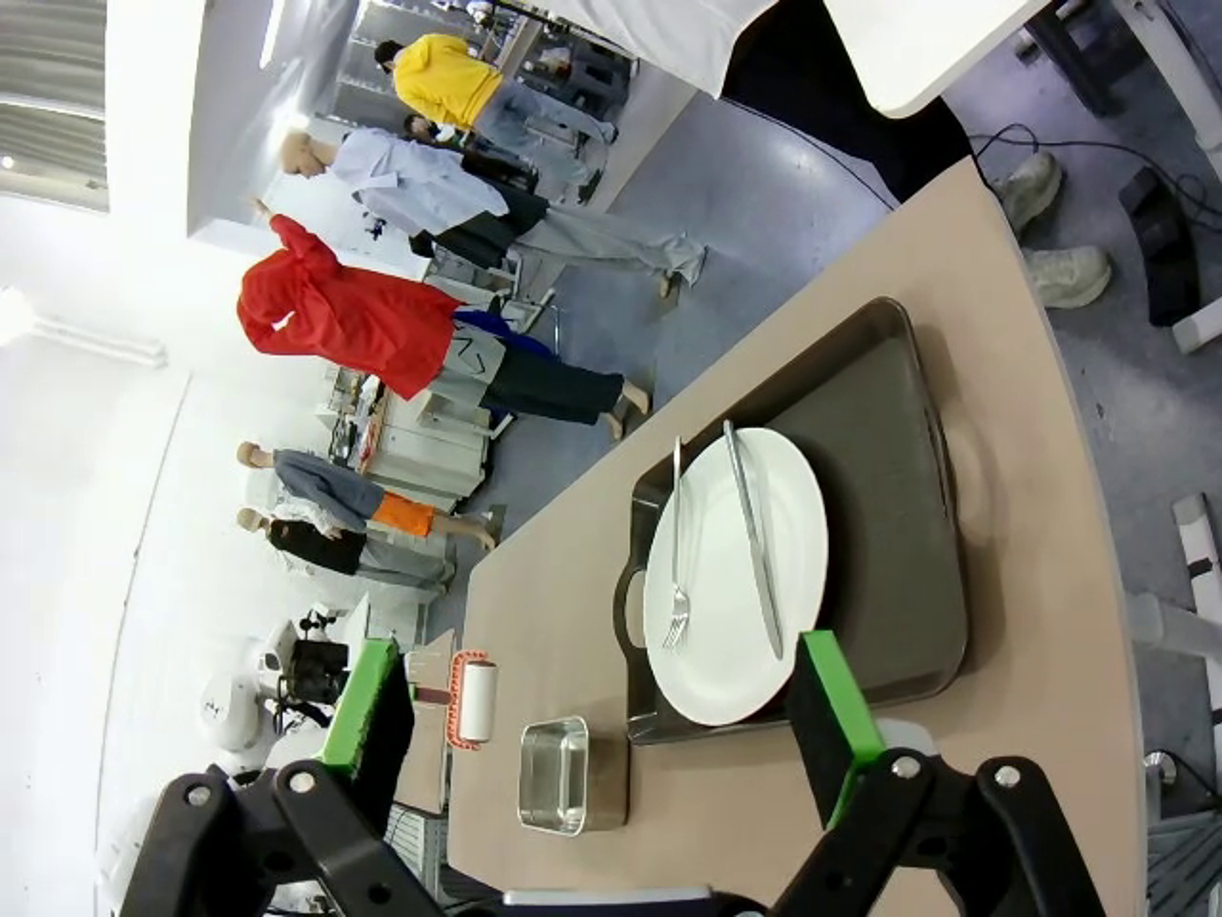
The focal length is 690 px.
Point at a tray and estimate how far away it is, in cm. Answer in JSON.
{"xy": [854, 405], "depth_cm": 51.9}
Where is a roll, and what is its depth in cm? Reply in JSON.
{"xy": [478, 702], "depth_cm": 86.7}
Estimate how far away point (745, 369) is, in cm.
67.7
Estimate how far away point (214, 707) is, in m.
0.816
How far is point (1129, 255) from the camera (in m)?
1.016
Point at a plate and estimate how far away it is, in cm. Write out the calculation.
Location: (722, 673)
Endpoints: (699, 722), (772, 430)
Size in pixels = sqrt((772 - 699)^2 + (722 - 430)^2) = 301 px
True size: about 25.5 cm
Distance from the camera = focal length * true size / size in pixels = 690 * 25.5 / 301 = 58.5 cm
